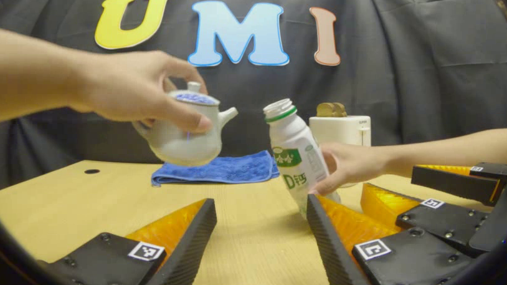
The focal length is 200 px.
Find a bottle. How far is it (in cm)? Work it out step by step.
Pixel: (294, 144)
Edge pixels: (277, 165), (319, 147)
Span in the image = √((319 - 277)² + (165 - 147)²) = 46 px
Physical span ≈ 5.5 cm
Depth = focal length × physical span / span in the image = 200 × 5.5 / 46 = 23.9 cm
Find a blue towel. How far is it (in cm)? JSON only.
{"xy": [249, 169], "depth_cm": 54.9}
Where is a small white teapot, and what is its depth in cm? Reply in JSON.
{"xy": [183, 148], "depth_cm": 17.1}
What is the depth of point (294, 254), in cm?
20.0
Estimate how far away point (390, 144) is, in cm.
78.0
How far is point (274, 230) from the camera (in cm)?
26.8
